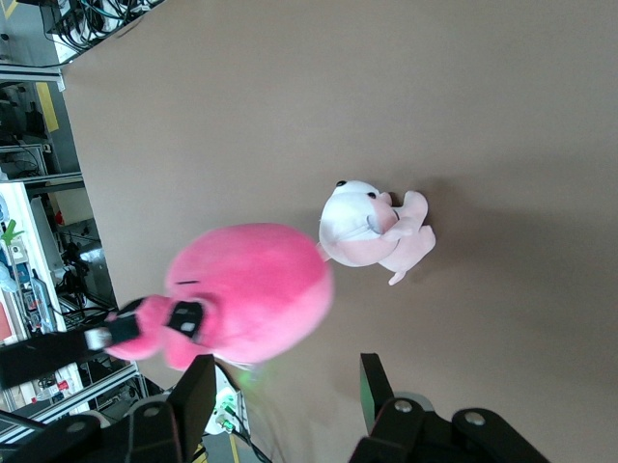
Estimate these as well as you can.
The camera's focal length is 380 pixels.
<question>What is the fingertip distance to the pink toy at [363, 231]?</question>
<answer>30.2 centimetres</answer>
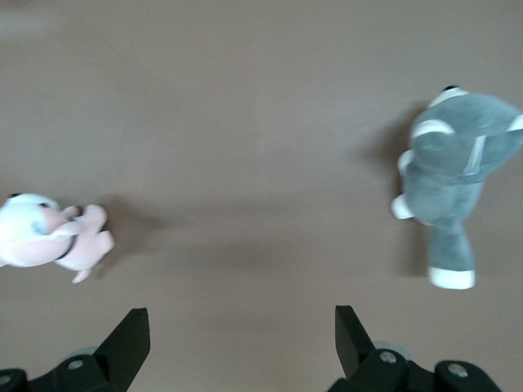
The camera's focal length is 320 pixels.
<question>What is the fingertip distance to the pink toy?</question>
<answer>43.2 centimetres</answer>
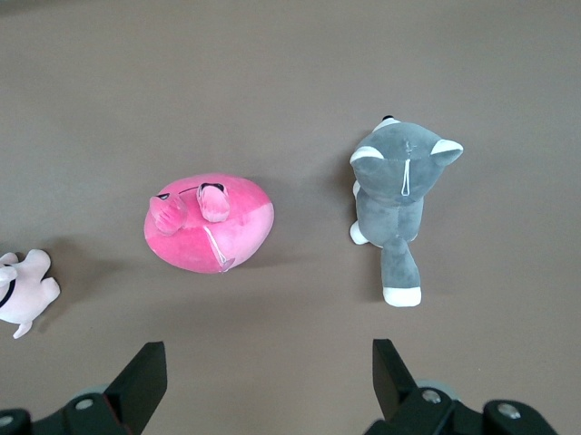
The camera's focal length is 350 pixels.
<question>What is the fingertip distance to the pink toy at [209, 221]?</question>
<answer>30.3 centimetres</answer>
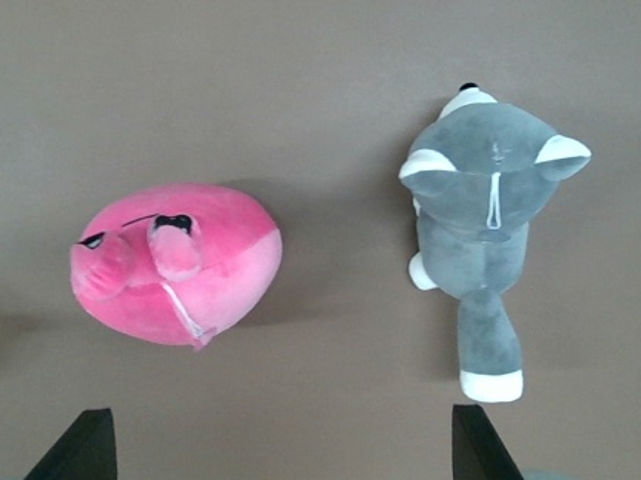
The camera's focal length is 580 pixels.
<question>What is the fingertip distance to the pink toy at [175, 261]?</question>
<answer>26.6 centimetres</answer>
